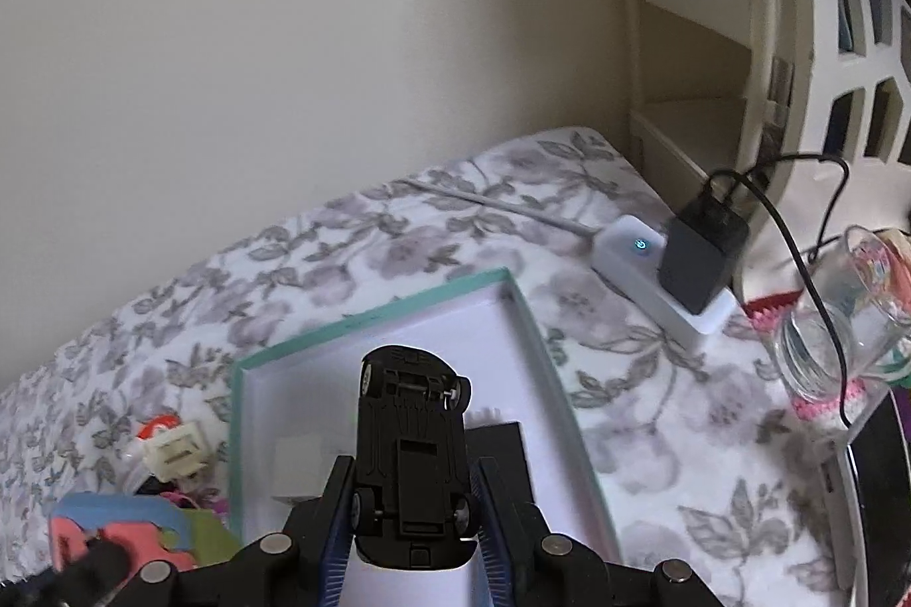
1. Pushing the white charger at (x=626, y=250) over toward the black toy car: left or right, camera view? Answer in JSON.
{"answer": "left"}
2. If the picture were reflected across its vertical centre line, is the black adapter then to the left or right of the black toy car? Answer in JSON.
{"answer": "left"}
3. With one ping from a sonar on the camera, would it pick up the echo off the black toy car after the one off the black adapter? Answer in JSON.
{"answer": "no"}
4. For someone behind the camera facing the same way, is the black adapter on their right-hand side? Answer in JSON.
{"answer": "yes"}
